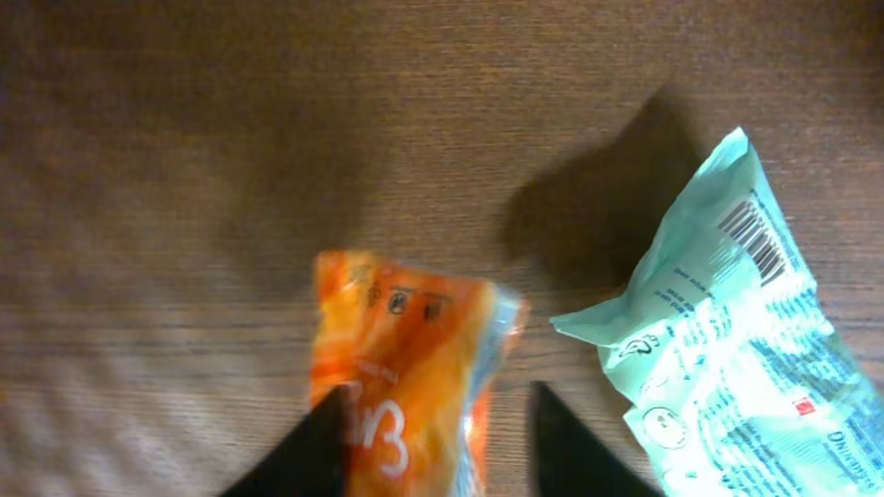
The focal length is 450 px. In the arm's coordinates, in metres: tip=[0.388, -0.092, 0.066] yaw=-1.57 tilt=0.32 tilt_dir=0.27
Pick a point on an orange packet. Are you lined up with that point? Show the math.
Orange packet: pixel (419, 329)
Spot straight below the gripper: (438, 407)
Offset right in the image ~ -0.004 m
Offset up in the image ~ 0.018 m
Image right, in the arm's axes = (cos(yaw), sin(yaw)) = (cos(-1.57), sin(-1.57)) = (0.001, -1.000)
Image up, in the arm's axes = (-sin(yaw), cos(yaw)) = (1.000, 0.001)
Move = offset right * image right + offset up * image up = -0.004 * (0.001, -1.000) + 0.018 * (1.000, 0.001) = (0.018, 0.004) m
Goal = tip + move = (0.388, -0.092) + (0.018, 0.004) = (0.406, -0.088) m
Distance to move = sqrt(0.018**2 + 0.004**2) = 0.018 m
Lined up (within 0.02 m)? 0.018 < 0.02, so yes
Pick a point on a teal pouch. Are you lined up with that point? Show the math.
Teal pouch: pixel (753, 418)
Spot straight below the gripper: (438, 407)
Offset right in the image ~ 0.092 m
Offset up in the image ~ -0.022 m
Image right, in the arm's axes = (cos(yaw), sin(yaw)) = (cos(-1.57), sin(-1.57)) = (0.001, -1.000)
Image up, in the arm's axes = (-sin(yaw), cos(yaw)) = (1.000, 0.001)
Move = offset right * image right + offset up * image up = 0.092 * (0.001, -1.000) + (-0.022) * (1.000, 0.001) = (-0.022, -0.092) m
Goal = tip + move = (0.388, -0.092) + (-0.022, -0.092) = (0.366, -0.184) m
Distance to move = sqrt((-0.022)**2 + (-0.092)**2) = 0.095 m
Lined up (within 0.02 m)? 0.095 >= 0.02, so no
